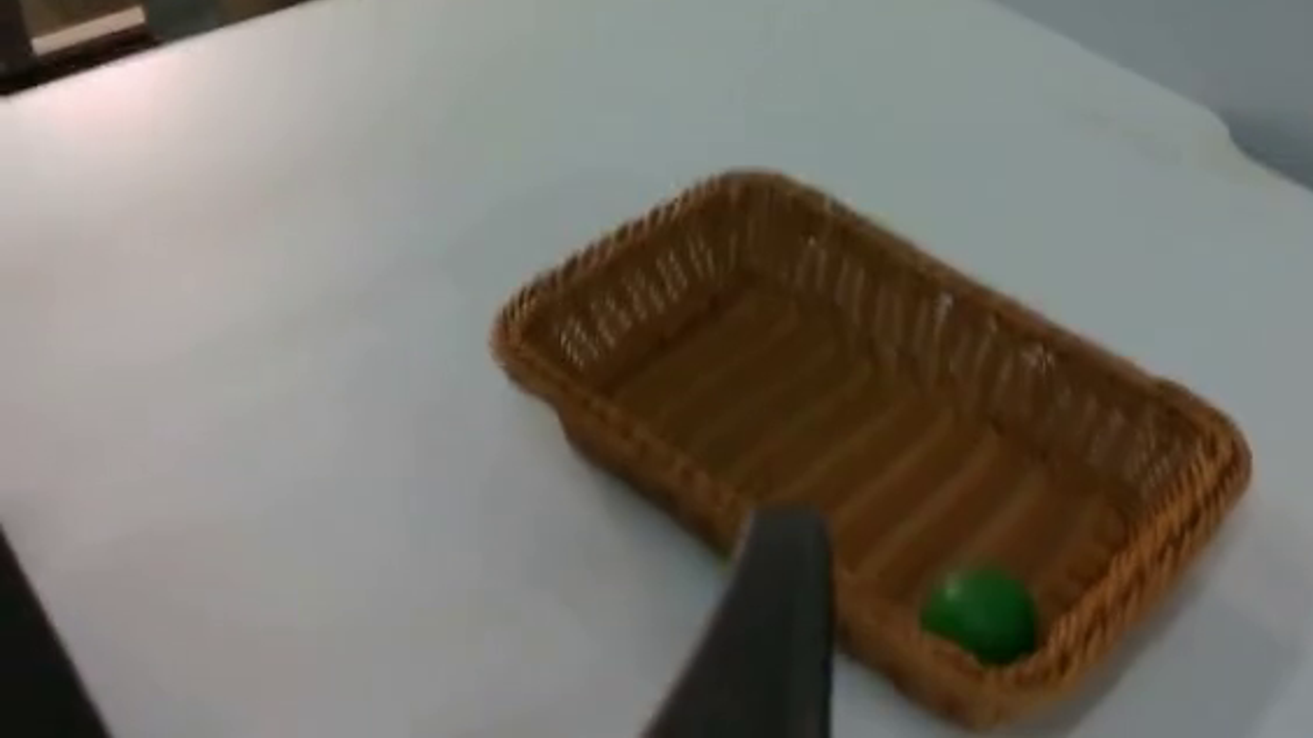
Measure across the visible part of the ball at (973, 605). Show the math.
Actual size ~ 3.9 cm
Opposite edges: (939, 586), (1036, 641)
Size in the image = sqrt((1036 - 939)**2 + (641 - 586)**2) = 112 px
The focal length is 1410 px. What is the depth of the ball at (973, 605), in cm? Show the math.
Distance = focal length * actual size / size in the image = 1410 * 3.9 / 112 = 49.1 cm
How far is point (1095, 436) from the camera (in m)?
0.620
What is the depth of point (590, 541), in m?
0.608
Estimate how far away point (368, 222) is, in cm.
79.1
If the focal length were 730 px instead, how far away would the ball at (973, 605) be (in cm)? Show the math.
Distance = focal length * actual size / size in the image = 730 * 3.9 / 112 = 25.4 cm
